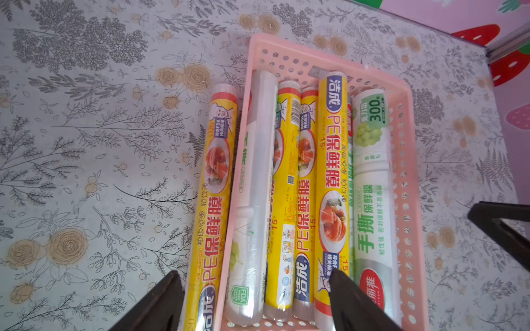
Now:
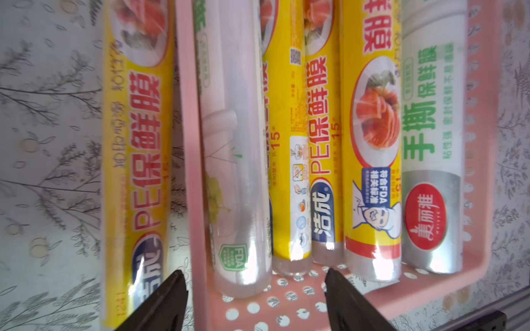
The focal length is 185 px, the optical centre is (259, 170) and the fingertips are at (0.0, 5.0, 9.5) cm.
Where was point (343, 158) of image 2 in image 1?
[315, 242]
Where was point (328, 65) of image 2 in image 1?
[310, 184]
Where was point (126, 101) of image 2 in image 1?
[206, 211]
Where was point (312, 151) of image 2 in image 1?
[298, 234]
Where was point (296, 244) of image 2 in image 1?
[280, 296]
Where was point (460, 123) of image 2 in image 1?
[388, 232]
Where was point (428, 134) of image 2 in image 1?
[370, 236]
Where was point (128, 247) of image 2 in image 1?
[198, 291]
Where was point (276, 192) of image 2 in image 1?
[271, 257]
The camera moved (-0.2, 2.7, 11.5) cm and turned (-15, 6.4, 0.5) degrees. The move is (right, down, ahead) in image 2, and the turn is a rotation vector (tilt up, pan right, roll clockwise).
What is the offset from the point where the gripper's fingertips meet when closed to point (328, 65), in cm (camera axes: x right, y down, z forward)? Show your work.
Match in image 1: (310, 184)
Lens distortion: small, but non-square pixels can throw off triangulation
Depth ~ 14.9 cm
Right of the camera ~ 5.6 cm
Down from the camera ~ -8.0 cm
Offset = (right, down, depth) - fingertips = (5.6, -8.0, 14.9) - (0.0, 5.0, 9.5) = (5.6, -13.0, 5.4) cm
Between the fingers? no
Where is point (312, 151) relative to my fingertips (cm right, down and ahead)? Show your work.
Match in image 1: (298, 234)
Lens distortion: small, but non-square pixels can throw off triangulation
Depth ~ 15.6 cm
Right of the camera = (x - centre x) * depth / focal length = (312 - 259) * 15.6 / 185 = 4.5 cm
Down from the camera = (y - centre y) * depth / focal length = (151 - 170) * 15.6 / 185 = -1.6 cm
Offset = (right, down, depth) - fingertips = (4.5, -1.6, 15.6) - (0.0, 5.0, 9.5) = (4.5, -6.6, 6.1) cm
Between the fingers? no
